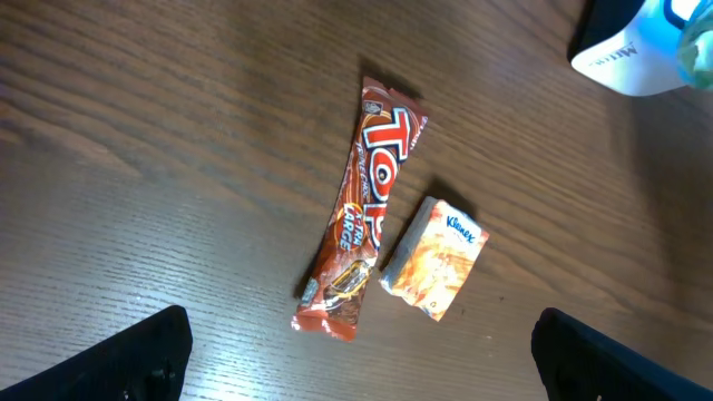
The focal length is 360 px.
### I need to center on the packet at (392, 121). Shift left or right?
Right.

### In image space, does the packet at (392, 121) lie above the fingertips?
Yes.

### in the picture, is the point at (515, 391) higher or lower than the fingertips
Lower.

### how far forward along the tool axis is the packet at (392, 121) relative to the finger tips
6.0 inches.

